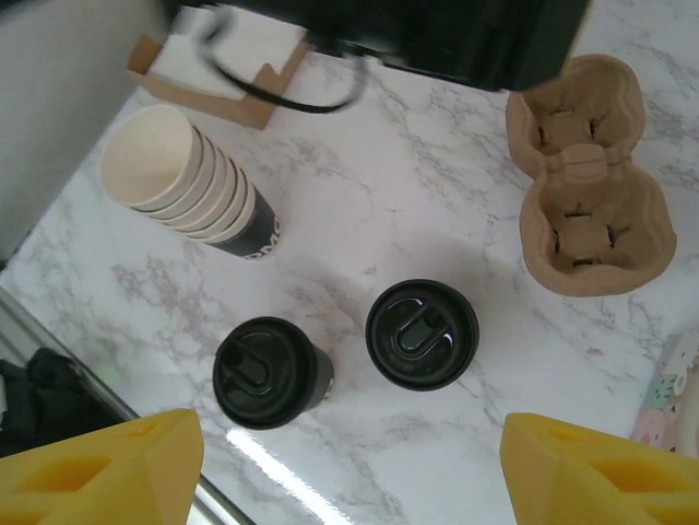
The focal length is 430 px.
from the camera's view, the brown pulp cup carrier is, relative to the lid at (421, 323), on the right.
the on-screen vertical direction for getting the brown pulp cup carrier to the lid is down
